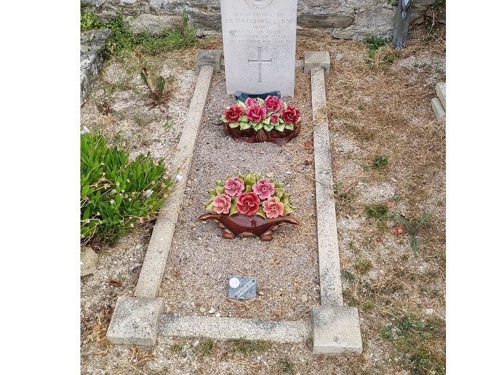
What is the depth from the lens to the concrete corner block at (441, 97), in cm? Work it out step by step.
Opposite edges: (445, 82), (445, 110)
Physical size parallel to the image plane: about 25.4 cm
Apparent size = 110 - 82 = 28 px
Focal length: about 480 px
Depth = focal length * physical size / apparent size = 480 * 25.4 / 28 = 435.4 cm
